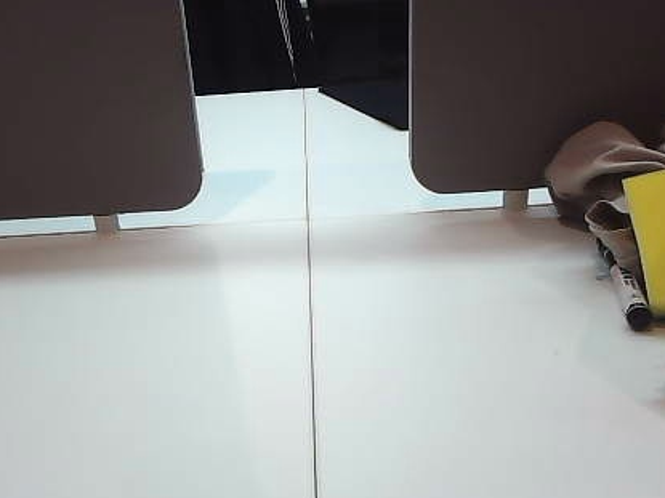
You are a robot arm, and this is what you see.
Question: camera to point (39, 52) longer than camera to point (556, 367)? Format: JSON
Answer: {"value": true}

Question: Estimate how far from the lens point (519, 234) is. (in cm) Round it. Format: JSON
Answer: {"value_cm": 65}

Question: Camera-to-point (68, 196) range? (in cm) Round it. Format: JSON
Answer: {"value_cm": 69}

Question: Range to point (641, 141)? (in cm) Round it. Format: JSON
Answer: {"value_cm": 68}

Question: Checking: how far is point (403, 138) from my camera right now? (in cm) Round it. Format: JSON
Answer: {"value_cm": 100}

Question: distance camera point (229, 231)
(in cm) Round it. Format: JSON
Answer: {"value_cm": 70}

